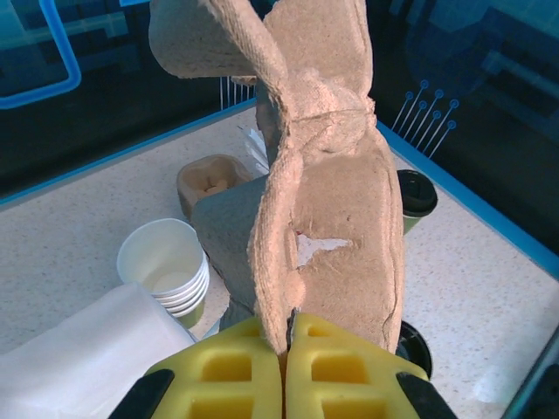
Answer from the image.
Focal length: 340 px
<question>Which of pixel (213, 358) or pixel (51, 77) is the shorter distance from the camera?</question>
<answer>Pixel (213, 358)</answer>
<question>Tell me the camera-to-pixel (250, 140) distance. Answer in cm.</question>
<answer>44.9 centimetres</answer>
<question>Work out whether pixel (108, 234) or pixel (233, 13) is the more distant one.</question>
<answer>Pixel (108, 234)</answer>
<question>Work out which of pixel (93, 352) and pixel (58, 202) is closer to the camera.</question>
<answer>Pixel (93, 352)</answer>
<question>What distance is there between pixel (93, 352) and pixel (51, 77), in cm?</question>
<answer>46.6 centimetres</answer>
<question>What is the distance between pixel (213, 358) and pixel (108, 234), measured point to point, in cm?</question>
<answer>54.7 centimetres</answer>
